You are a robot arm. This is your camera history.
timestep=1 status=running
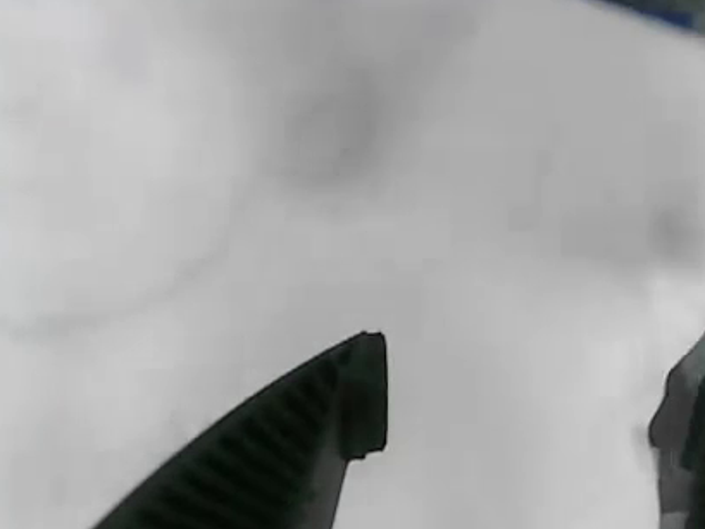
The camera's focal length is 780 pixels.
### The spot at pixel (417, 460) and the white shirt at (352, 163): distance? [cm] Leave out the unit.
6.7

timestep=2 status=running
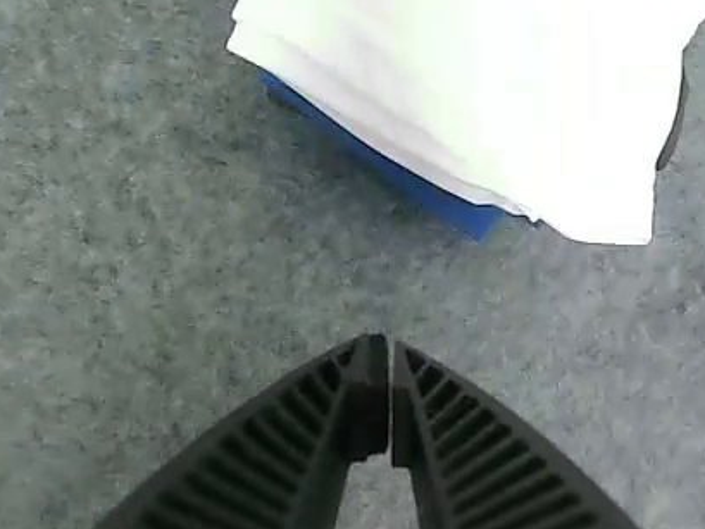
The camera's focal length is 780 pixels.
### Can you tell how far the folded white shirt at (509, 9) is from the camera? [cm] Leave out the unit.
22.3

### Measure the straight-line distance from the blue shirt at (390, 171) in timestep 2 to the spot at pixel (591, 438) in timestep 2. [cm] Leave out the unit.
12.0

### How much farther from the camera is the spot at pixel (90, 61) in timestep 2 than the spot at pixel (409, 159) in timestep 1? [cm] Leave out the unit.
9.3

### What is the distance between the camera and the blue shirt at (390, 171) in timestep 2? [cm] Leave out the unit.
25.5

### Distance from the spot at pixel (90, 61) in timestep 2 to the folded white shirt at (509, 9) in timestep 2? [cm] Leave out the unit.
13.4

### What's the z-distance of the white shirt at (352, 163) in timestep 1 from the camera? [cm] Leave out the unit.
16.6

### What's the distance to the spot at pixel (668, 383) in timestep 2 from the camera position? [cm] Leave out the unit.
28.3

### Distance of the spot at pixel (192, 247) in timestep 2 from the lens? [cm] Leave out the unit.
25.5

